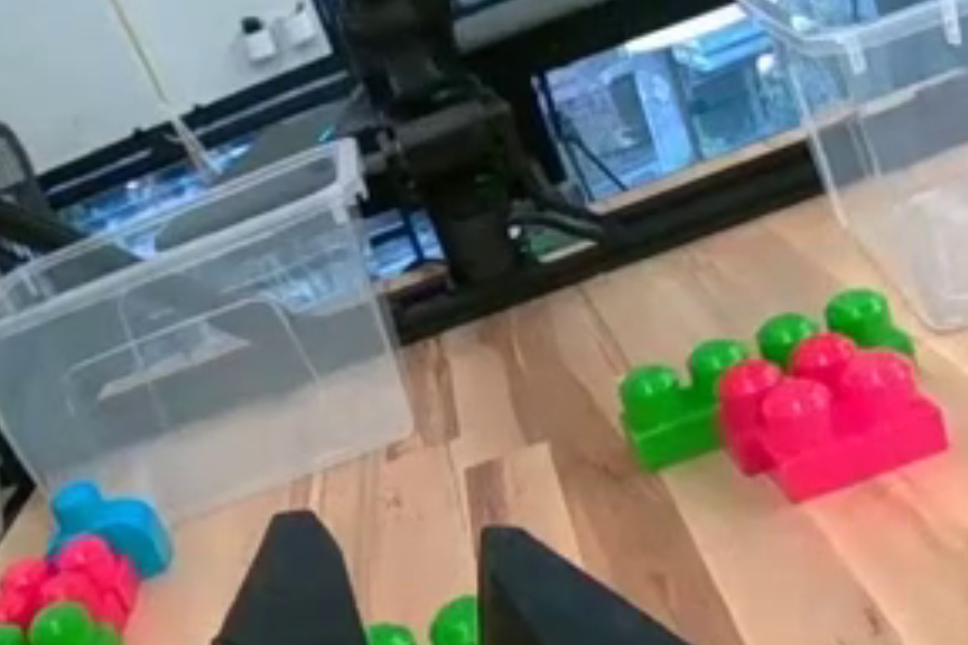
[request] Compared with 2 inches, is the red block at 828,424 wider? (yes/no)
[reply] yes
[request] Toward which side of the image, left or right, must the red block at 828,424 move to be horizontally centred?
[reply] left
